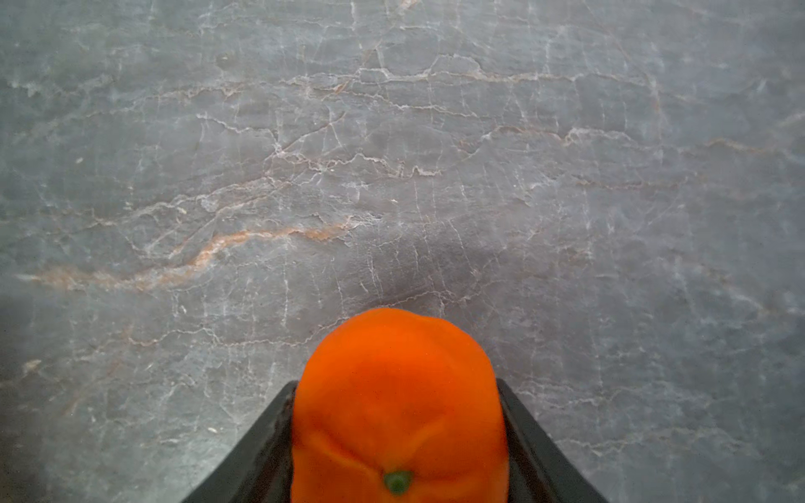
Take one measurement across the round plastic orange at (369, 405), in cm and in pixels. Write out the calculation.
True size ≈ 5.7 cm
Edges: (294, 405), (500, 405)
Apparent size = 500 - 294 = 206 px
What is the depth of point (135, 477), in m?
0.126
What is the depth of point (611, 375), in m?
0.135
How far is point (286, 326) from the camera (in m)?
0.141
